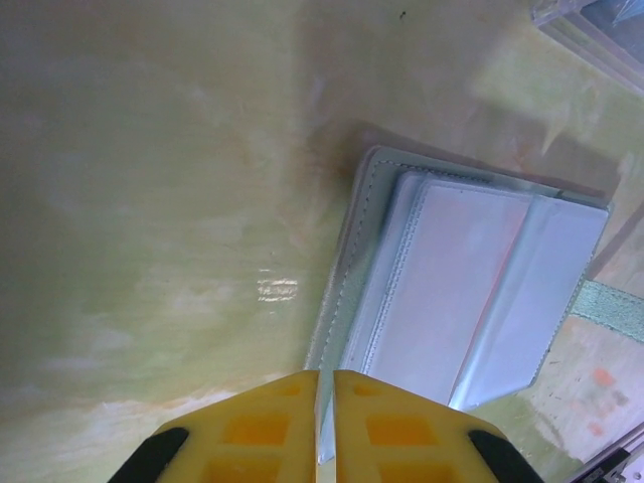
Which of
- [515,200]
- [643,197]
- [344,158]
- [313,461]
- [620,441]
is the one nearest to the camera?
[313,461]

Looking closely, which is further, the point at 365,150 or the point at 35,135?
the point at 365,150

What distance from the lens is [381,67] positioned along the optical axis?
0.310 feet

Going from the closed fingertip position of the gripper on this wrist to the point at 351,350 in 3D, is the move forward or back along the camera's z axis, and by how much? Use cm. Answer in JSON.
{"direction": "forward", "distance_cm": 1.9}

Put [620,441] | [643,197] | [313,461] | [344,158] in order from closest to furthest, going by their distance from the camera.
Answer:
[313,461] < [344,158] < [643,197] < [620,441]

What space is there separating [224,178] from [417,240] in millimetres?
55

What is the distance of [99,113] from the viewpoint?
0.221 ft

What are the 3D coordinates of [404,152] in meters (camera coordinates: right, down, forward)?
(0.022, -0.024, 0.107)

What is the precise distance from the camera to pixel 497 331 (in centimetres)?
16.0

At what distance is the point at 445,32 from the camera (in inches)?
3.96

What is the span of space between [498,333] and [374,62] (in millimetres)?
121

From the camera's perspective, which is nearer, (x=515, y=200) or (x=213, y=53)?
(x=213, y=53)

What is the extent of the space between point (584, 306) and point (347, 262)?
0.173 meters

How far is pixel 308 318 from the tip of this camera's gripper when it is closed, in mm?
19

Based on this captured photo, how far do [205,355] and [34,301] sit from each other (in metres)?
0.039

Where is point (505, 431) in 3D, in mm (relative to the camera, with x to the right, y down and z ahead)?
(110, 113, 234)

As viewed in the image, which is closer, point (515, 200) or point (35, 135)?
point (35, 135)

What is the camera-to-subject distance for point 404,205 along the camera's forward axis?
0.334ft

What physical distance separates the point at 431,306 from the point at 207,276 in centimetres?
7.1

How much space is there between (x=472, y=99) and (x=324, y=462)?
0.419 ft

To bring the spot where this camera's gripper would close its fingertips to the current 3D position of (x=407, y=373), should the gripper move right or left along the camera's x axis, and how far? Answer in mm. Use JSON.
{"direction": "right", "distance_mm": 27}

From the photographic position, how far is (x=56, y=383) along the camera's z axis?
8.1 centimetres

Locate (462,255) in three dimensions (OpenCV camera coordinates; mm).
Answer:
(44, 4, 123)

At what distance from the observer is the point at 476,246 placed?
126mm

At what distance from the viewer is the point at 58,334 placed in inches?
3.03

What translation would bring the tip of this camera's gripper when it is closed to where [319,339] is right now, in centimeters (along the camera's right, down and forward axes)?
(-0.2, -0.2, 1.8)

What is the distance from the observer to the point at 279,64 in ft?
0.265
